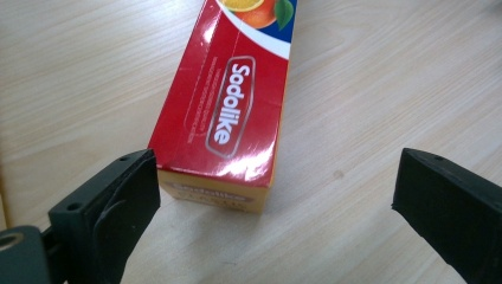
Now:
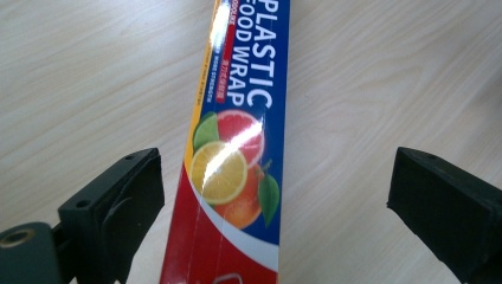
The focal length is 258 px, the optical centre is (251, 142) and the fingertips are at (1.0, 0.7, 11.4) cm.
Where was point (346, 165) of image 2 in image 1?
[359, 50]
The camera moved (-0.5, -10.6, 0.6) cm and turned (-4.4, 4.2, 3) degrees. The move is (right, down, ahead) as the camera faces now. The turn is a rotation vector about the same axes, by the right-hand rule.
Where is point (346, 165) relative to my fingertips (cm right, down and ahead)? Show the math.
Same point in image 1: (359, 50)
Lens distortion: small
Corrected for the turn = (359, 50) rotated by (4.4, -4.2, -3) degrees = (335, 25)
Shift in y = 25 - 165 = -140 px
Pixels from centre = 25 - 142 = -117 px
Depth = (focal length * move down - pixels from centre * move ahead) / shift = (258 * (-10.6) - (-117) * 0.6) / (-140) = (-2734.8 - (-70.2)) / (-140) = -2664.6 / (-140) = 19.0 cm
Right of the camera = (x - centre x) * depth / focal length = (346 - 251) * 19.0 / 258 = 7.0 cm
Down from the camera = (y - centre y) * depth / focal length = (165 - 142) * 19.0 / 258 = 1.7 cm
From the fingertips = (right, down, depth) - fingertips = (7.0, 1.7, 19.0) - (1.0, 0.7, 11.4) = (6.0, 1.0, 7.6) cm
If I closed now, would that point be between the fingertips? no
